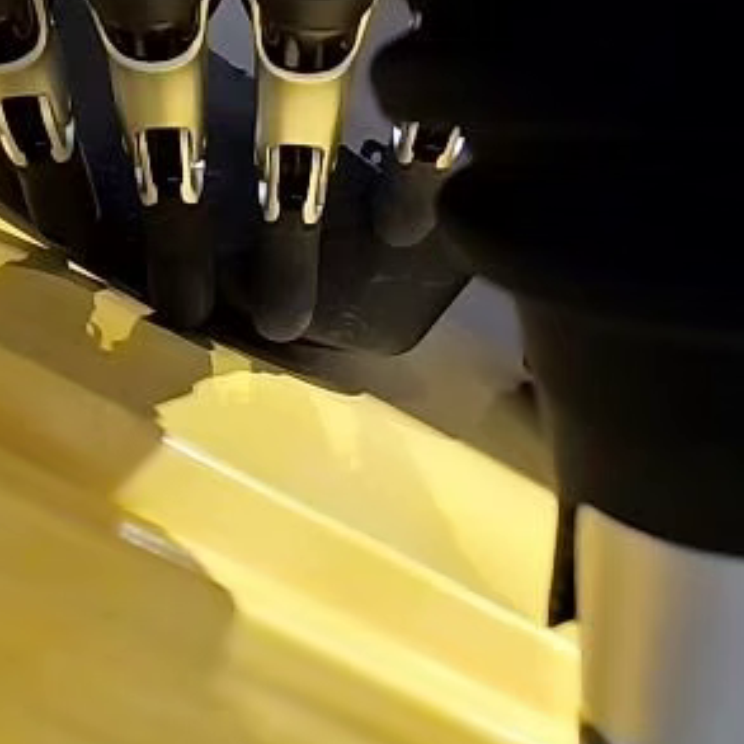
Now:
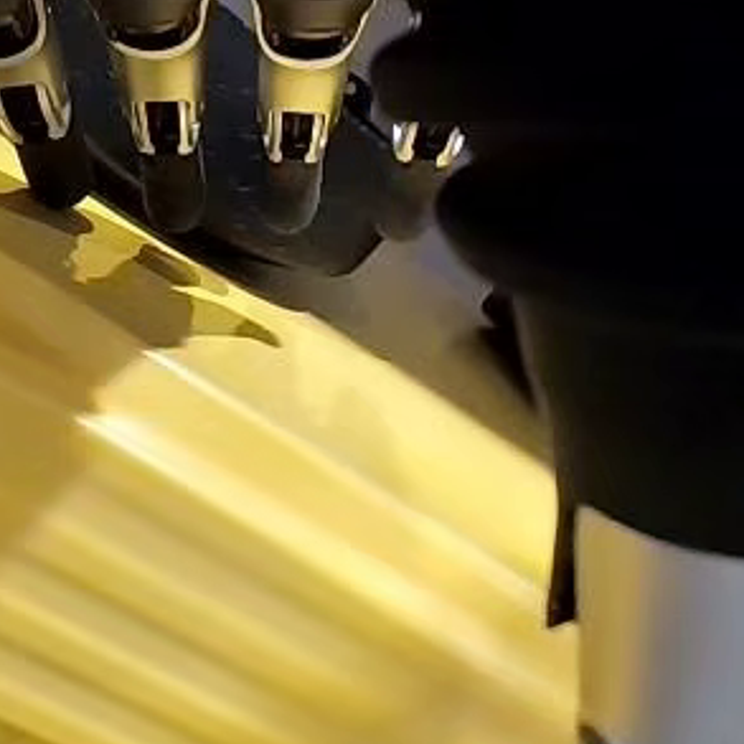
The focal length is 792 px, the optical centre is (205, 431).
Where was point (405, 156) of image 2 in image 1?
on the gripper
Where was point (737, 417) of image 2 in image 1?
on the gripper
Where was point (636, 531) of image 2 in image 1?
on the gripper
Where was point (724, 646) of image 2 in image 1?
on the gripper
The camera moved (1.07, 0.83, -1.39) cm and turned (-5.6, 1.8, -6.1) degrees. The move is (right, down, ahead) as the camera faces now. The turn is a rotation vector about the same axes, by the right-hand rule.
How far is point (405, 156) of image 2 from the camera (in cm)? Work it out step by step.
Same point in image 1: it moves with the camera, so can't triangulate
Depth by eye ≈ 18.1 cm
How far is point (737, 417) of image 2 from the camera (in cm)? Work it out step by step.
Same point in image 1: it moves with the camera, so can't triangulate
Depth by eye ≈ 5.5 cm
